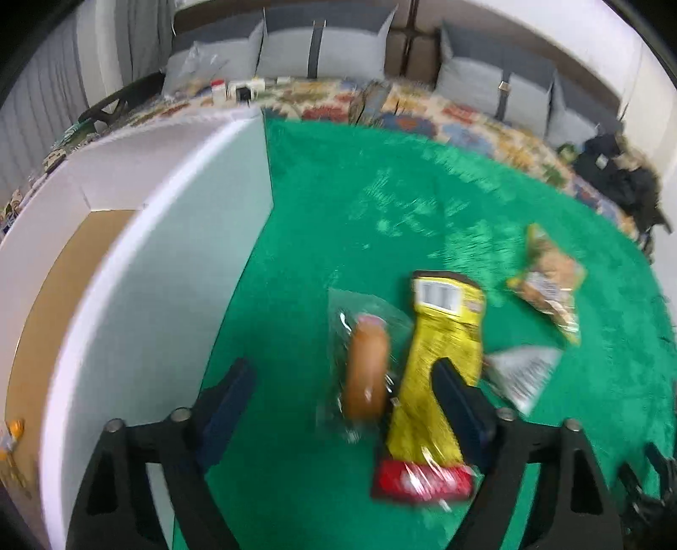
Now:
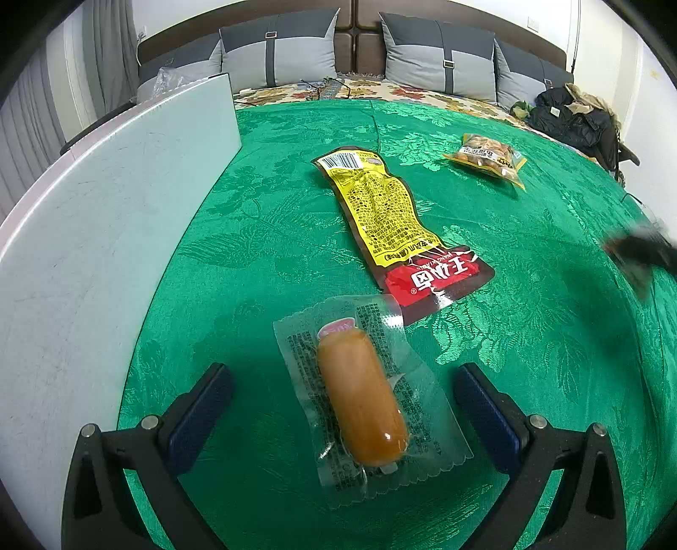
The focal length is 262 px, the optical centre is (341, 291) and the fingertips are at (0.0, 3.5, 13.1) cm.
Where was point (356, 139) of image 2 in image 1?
[419, 227]
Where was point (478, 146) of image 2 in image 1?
[547, 273]
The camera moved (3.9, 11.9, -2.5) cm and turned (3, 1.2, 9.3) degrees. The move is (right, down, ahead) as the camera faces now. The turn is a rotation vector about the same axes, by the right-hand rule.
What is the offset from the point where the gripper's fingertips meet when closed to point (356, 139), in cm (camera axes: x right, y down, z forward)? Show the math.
Same point in image 1: (419, 227)
Lens distortion: too large to triangulate
Depth by eye ~ 26.8 cm
Right of the camera ~ 1.8 cm
Down from the camera ~ -17.7 cm
From the fingertips = (right, down, depth) - fingertips = (1.8, -17.7, 26.8) - (0.0, 3.5, 13.1) = (1.8, -21.2, 13.7) cm
Would closing now pinch that exact spot? no
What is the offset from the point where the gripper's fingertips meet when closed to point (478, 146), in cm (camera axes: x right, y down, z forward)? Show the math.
Same point in image 1: (547, 273)
Lens distortion: too large to triangulate
Depth by eye ~ 22.2 cm
Right of the camera ~ 14.8 cm
Down from the camera ~ -15.6 cm
From the fingertips = (right, down, depth) - fingertips = (14.8, -15.6, 22.2) - (0.0, 3.5, 13.1) = (14.8, -19.1, 9.1) cm
Would closing now pinch that exact spot? no
